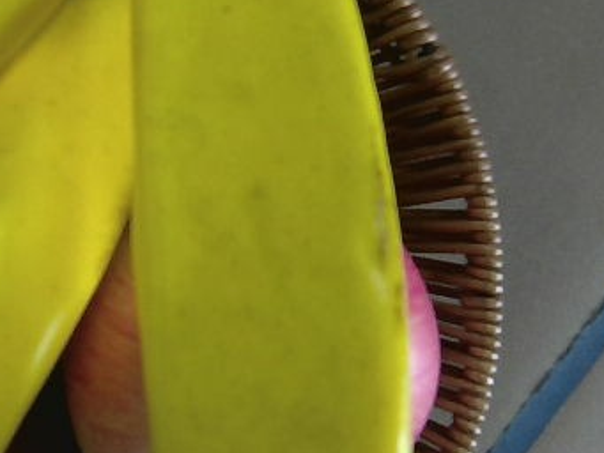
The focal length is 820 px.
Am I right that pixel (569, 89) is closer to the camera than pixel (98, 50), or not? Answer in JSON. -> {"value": false}
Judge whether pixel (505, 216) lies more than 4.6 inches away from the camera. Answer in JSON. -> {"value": true}
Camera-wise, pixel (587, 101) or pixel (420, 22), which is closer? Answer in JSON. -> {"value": "pixel (420, 22)"}
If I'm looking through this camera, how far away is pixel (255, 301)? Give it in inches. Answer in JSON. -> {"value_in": 4.2}
